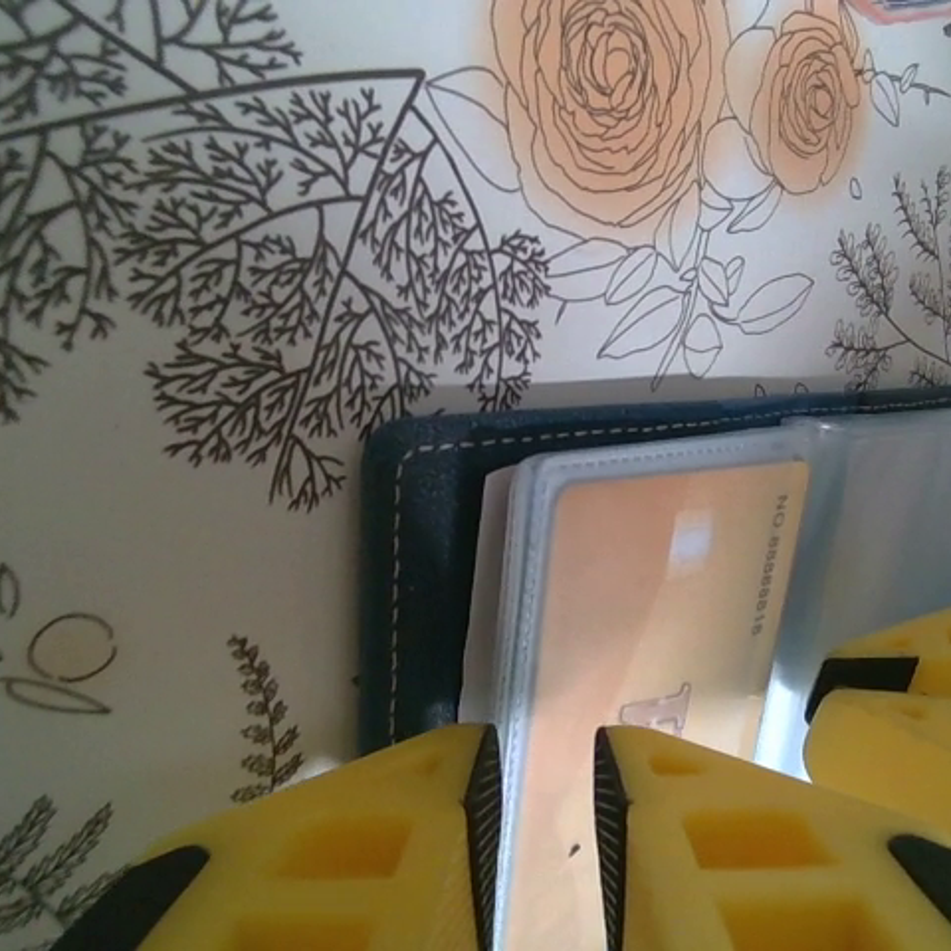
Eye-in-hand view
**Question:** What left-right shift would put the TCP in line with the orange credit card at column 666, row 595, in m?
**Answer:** right by 0.018m

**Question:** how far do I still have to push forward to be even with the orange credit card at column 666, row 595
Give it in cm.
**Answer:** 2.5cm

